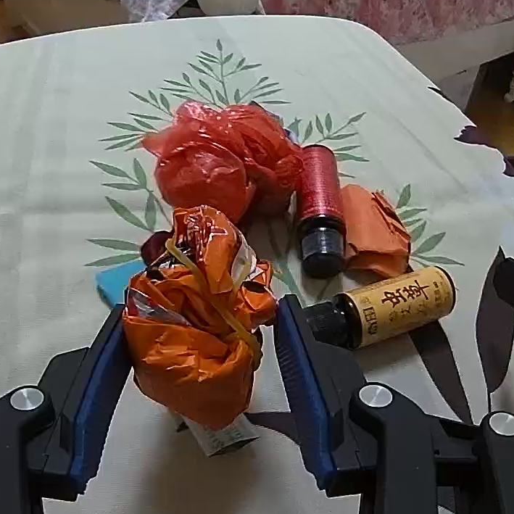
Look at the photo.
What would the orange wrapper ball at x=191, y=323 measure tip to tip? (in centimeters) 5.4 centimeters end to end.
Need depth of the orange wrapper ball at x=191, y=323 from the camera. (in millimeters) About 108 millimeters.
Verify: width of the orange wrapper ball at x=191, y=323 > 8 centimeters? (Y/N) N
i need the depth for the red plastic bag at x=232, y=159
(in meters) Looks like 0.174 meters.
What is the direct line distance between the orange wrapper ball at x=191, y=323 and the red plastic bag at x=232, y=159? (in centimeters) Estimated: 8.2 centimeters.
